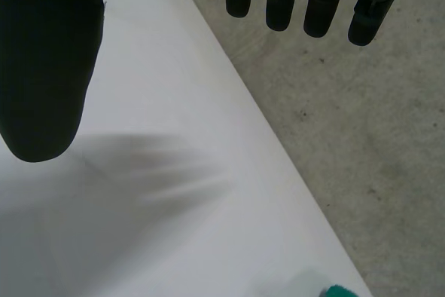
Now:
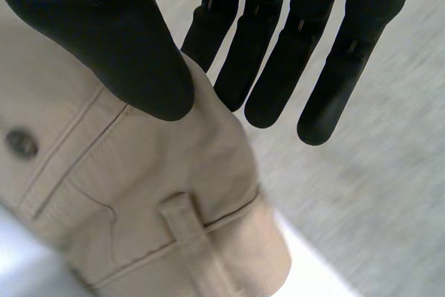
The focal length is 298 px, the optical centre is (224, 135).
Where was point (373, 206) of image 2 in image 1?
[405, 207]
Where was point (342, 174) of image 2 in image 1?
[382, 170]
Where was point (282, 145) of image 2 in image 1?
[331, 131]
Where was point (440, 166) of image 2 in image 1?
out of view
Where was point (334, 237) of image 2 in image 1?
[359, 226]
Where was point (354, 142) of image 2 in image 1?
[402, 143]
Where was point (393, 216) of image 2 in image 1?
[422, 221]
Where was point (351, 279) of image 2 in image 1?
[365, 268]
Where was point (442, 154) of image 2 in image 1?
out of view
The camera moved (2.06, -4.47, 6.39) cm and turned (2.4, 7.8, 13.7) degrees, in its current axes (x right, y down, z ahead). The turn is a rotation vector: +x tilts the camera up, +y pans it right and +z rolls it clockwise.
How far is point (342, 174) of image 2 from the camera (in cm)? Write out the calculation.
In image 1: (382, 170)
Lens distortion: small
Corrected for the turn = (382, 170) rotated by (-2.4, -7.8, -13.7) degrees = (339, 148)
Parallax in y = 148 - 174 = -26 px
Pixels from centre = 148 - 135 = 13 px
Depth = (focal length * move down - pixels from centre * move ahead) / parallax = (298 * (-4.47) - 13 * 6.39) / (-26) = (-1332.06 - 83.07) / (-26) = -1415.13 / (-26) = 54.4 cm
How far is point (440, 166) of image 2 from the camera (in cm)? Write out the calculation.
In image 1: out of view, so can't triangulate
Depth ≈ 49.5 cm
